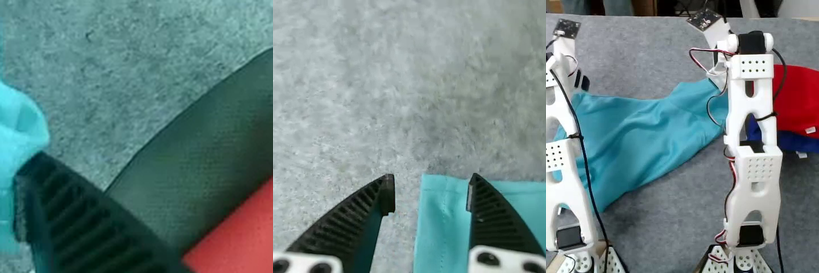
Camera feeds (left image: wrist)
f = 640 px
Between the dark grey cloth at (228, 141) and the spot at (118, 143), the one closer to the camera is the dark grey cloth at (228, 141).
The distance between the lens and the spot at (103, 72) is 22.6 centimetres.
The spot at (228, 72) appears at a camera distance of 24.0 centimetres.
